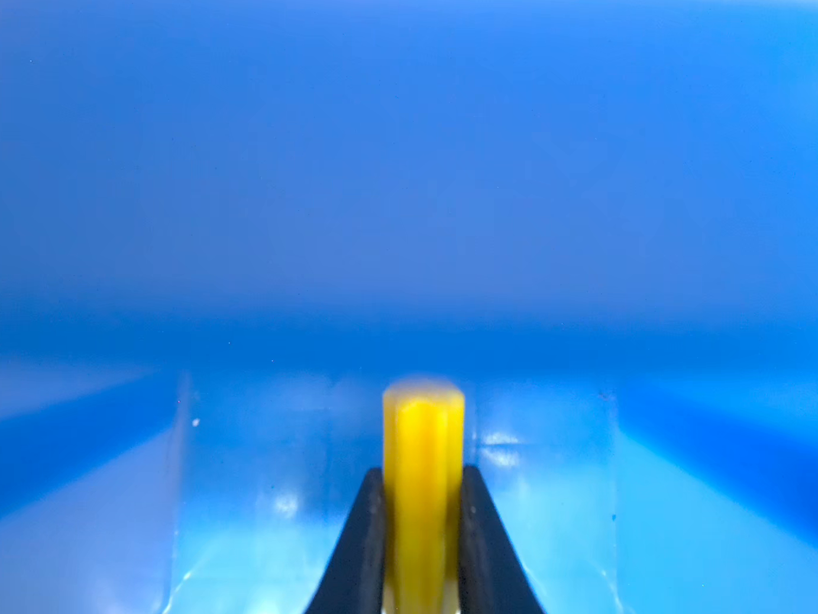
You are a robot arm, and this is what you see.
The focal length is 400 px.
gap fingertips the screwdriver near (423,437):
2.5 cm
